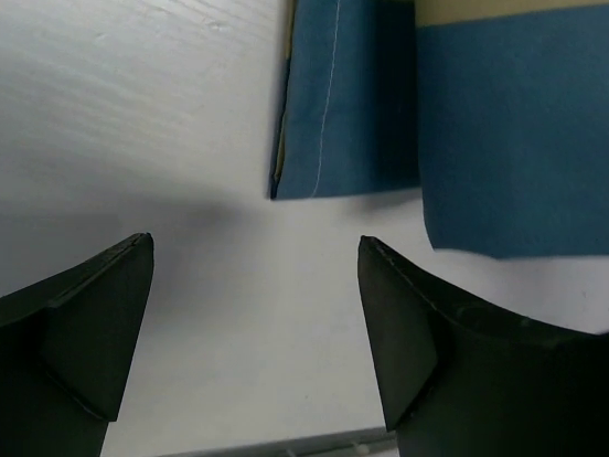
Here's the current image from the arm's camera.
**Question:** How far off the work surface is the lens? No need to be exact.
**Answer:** It's 173 millimetres up.

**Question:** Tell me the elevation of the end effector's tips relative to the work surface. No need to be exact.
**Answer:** I'd estimate 56 millimetres.

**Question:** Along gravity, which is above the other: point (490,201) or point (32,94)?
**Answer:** Point (490,201) is higher.

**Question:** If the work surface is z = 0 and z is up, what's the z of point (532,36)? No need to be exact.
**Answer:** It's 73 millimetres up.

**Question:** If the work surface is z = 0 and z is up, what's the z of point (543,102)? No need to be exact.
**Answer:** It's 83 millimetres up.

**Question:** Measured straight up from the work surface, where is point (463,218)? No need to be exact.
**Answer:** Its height is 74 millimetres.

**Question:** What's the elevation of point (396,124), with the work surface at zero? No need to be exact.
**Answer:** Its height is 15 millimetres.

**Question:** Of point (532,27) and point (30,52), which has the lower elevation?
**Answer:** Point (30,52) is lower.

